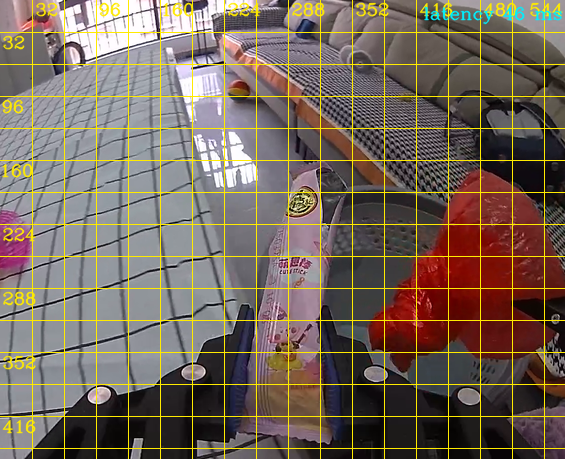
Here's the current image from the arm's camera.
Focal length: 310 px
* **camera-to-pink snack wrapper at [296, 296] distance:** 109mm.
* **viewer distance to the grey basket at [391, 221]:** 353mm.
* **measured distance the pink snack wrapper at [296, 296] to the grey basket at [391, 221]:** 276mm.
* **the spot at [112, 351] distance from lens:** 177mm.
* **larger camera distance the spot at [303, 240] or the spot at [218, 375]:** The spot at [303, 240].
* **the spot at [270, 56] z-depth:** 1563mm.
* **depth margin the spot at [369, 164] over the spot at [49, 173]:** 618mm.
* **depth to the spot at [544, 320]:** 105mm.
